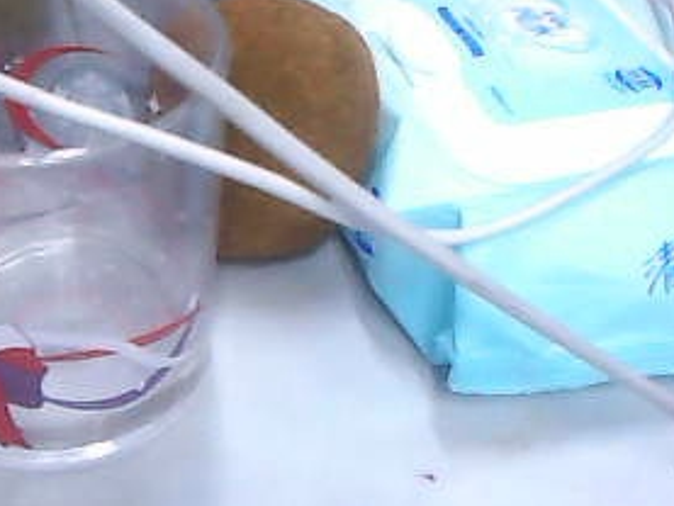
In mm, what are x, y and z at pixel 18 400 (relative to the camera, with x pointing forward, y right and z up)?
(236, -68, -31)

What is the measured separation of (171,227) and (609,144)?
0.125 metres

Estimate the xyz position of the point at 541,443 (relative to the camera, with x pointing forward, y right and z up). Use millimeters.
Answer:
(269, 47, -44)

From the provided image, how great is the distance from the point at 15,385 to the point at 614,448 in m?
0.137

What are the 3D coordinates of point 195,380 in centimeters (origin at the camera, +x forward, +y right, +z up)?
(27.0, -3.4, -3.1)

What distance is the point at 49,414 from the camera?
240 millimetres

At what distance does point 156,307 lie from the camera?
23.4 centimetres

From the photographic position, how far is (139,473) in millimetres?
253

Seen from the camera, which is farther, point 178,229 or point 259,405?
point 259,405

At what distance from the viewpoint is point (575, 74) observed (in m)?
0.309

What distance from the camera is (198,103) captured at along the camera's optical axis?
20.7cm

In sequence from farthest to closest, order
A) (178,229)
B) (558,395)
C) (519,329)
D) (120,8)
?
(558,395) → (519,329) → (178,229) → (120,8)

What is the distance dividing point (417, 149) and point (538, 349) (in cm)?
5.8

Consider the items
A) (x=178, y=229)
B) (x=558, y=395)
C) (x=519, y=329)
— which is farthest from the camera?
(x=558, y=395)

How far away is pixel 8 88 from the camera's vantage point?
192 mm

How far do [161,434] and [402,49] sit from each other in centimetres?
12.7

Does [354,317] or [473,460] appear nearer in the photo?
[473,460]

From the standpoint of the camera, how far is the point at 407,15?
1.068 ft

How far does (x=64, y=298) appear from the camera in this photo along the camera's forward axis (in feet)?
0.715

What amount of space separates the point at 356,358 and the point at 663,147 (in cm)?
9.5

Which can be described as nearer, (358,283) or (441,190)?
(441,190)

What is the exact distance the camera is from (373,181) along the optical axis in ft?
0.917

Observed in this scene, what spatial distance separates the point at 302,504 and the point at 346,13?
0.479ft
